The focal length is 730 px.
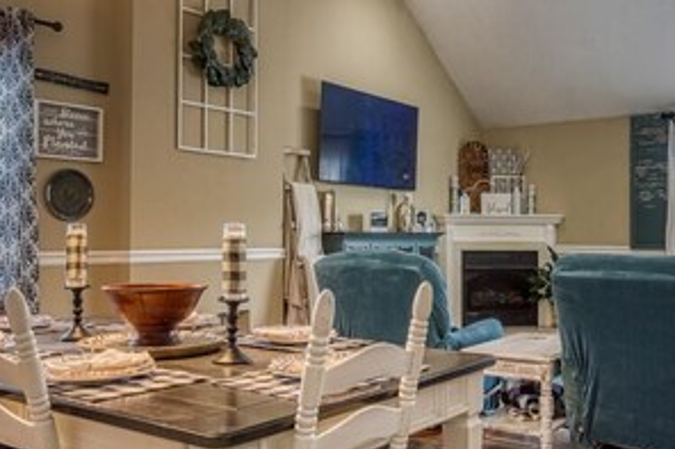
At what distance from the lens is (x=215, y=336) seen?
2394 mm

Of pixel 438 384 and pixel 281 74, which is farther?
pixel 281 74

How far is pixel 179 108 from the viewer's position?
16.1ft

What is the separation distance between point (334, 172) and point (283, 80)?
87cm

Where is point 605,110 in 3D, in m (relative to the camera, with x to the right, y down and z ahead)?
(2.84, -1.20, 7.55)

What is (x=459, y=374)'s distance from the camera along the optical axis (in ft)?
6.31

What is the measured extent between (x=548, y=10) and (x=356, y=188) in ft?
7.99

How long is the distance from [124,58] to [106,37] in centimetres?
20

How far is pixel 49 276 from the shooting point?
4.52 m

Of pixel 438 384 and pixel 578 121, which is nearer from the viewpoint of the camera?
pixel 438 384

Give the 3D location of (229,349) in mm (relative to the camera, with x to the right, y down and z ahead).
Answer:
(-287, 343, 2018)

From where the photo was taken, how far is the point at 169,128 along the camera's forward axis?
4860 millimetres

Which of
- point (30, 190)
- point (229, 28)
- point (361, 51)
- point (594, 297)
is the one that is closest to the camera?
point (594, 297)

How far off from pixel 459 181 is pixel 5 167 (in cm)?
496

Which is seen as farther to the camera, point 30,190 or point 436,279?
point 30,190

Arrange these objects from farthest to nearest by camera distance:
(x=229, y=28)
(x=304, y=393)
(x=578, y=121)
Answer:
(x=578, y=121) > (x=229, y=28) > (x=304, y=393)

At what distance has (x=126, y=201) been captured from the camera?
4689mm

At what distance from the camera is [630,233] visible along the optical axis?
7418 mm

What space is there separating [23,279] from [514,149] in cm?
561

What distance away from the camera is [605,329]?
317 centimetres

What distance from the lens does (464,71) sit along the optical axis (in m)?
7.79

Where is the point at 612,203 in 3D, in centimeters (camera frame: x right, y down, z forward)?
(294, -22, 756)

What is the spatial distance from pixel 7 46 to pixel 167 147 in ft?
3.38
